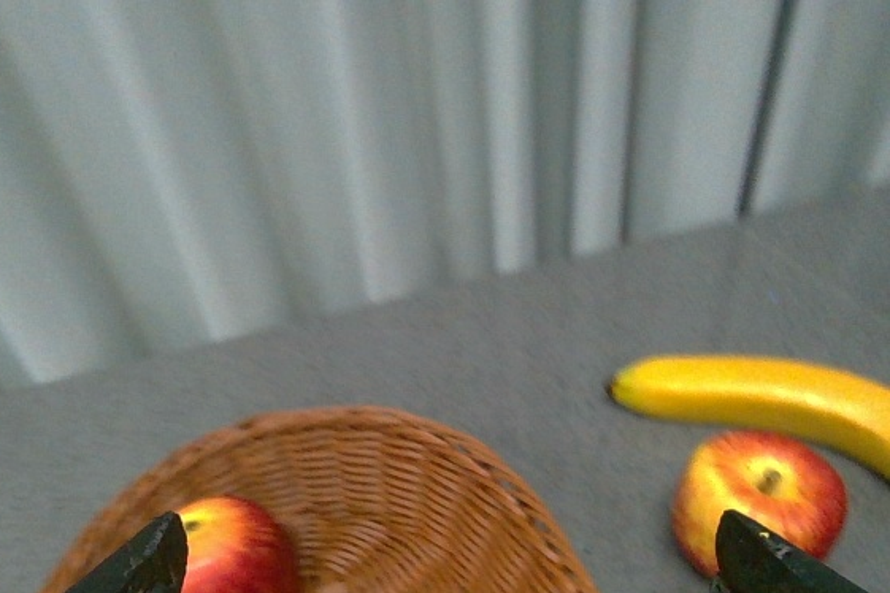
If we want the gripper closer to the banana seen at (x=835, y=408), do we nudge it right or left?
Right.
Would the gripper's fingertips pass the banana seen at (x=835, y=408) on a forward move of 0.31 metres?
Yes.
